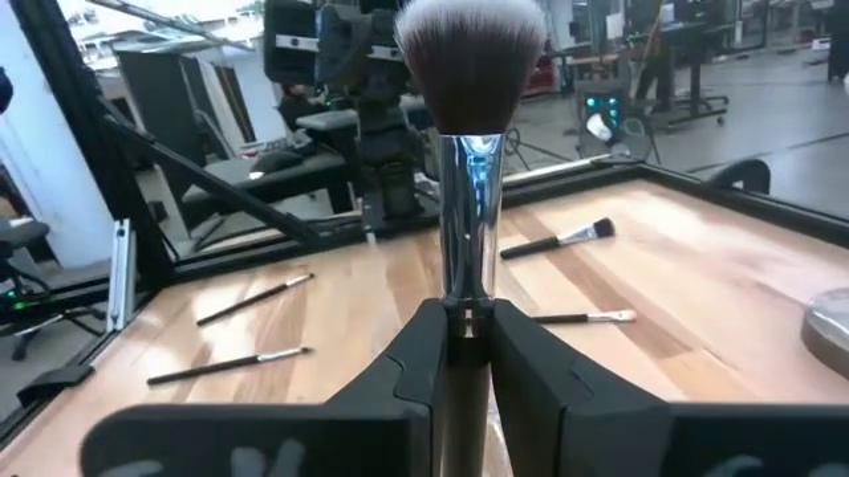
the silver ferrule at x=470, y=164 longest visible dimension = 4 centimeters
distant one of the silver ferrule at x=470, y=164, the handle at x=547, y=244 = the handle
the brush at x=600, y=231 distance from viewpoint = 49 centimeters
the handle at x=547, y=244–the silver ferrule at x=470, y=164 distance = 42 centimeters
